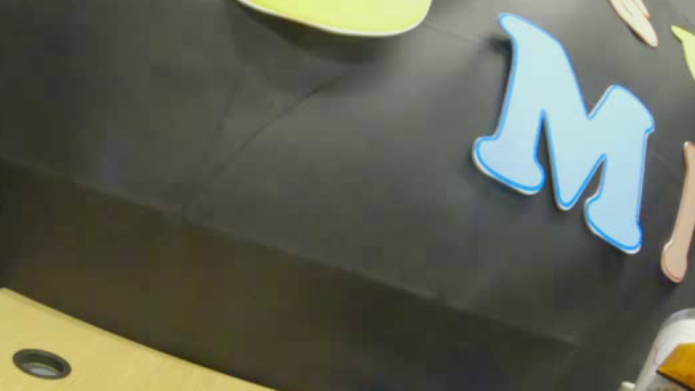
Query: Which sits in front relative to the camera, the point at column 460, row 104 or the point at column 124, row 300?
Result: Should be the point at column 124, row 300.
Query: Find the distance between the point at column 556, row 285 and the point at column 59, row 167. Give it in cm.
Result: The distance is about 67.7 cm.
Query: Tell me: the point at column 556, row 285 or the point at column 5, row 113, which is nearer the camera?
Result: That would be the point at column 5, row 113.
